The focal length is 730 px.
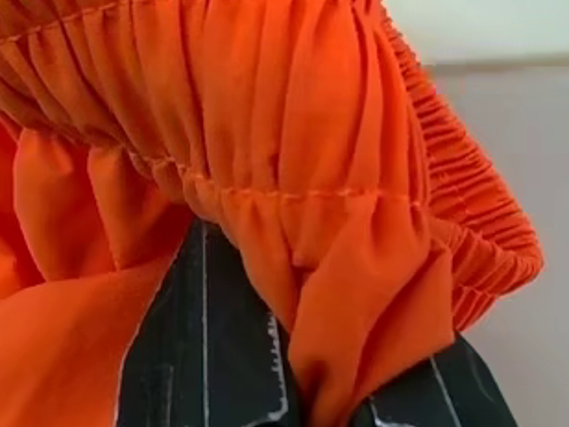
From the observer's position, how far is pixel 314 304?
0.063 m

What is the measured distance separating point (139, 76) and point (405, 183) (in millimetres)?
29

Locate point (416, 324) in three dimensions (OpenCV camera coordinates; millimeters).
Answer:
(11, 10, 65)

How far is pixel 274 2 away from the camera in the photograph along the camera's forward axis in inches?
2.63

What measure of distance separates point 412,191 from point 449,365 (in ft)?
0.051

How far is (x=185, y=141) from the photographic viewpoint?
7.3 cm

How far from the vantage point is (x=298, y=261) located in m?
0.065

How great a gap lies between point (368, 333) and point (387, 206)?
0.037ft

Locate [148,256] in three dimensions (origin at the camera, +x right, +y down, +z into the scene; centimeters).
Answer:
(-1.9, 0.6, 10.0)

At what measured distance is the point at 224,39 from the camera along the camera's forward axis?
0.067m

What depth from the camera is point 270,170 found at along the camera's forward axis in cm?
6.6

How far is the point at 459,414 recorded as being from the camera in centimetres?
6.2

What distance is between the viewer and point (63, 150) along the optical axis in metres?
0.100

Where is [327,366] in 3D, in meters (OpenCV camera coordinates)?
(0.004, 0.013, 0.063)

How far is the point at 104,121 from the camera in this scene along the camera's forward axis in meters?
0.080

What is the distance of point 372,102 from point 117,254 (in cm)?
5.1
